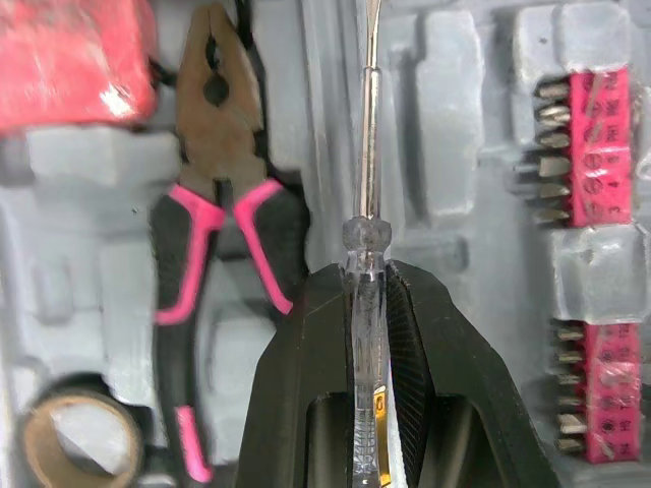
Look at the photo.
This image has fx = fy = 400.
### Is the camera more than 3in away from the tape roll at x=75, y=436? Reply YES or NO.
YES

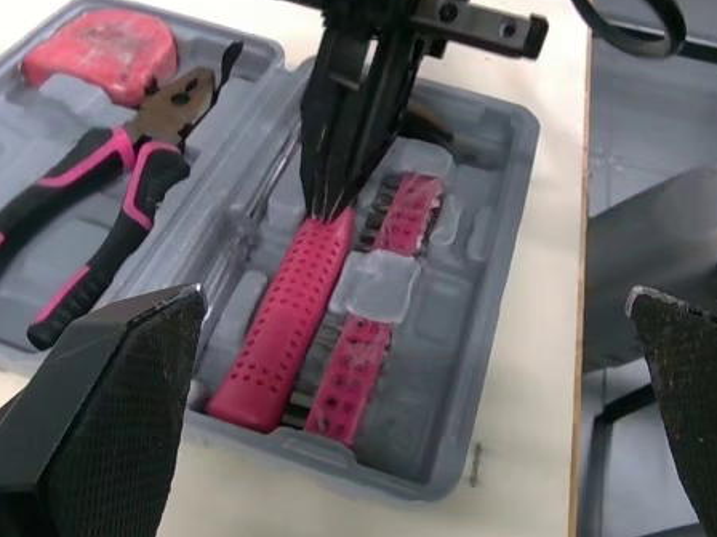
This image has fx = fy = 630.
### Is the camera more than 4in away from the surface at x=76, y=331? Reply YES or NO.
NO

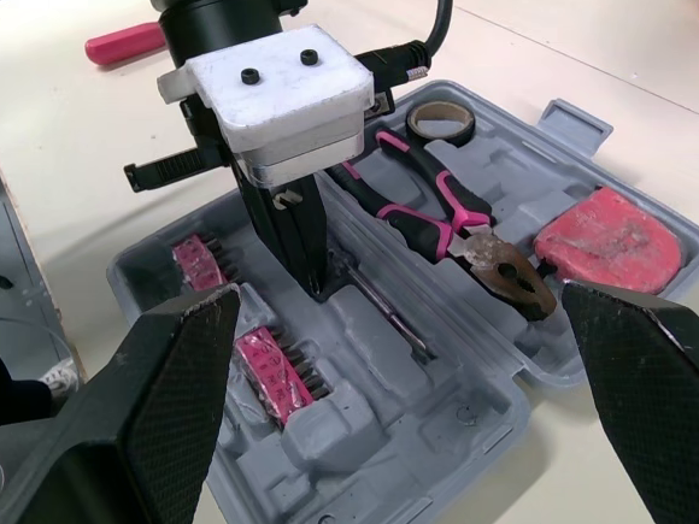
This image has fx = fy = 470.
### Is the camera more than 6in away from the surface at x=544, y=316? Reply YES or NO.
YES

